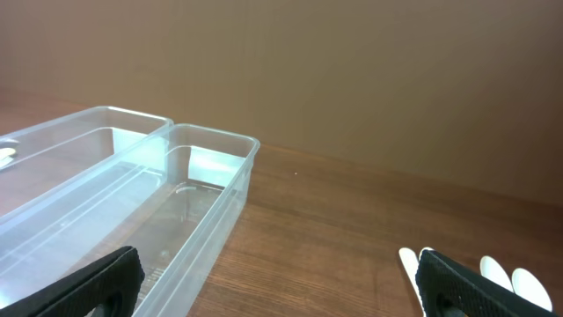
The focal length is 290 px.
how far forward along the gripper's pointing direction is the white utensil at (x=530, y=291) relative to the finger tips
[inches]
6.6 inches.
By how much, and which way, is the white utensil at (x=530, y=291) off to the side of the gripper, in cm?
29.6 centimeters right.
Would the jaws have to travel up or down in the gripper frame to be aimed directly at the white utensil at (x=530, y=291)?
Down.
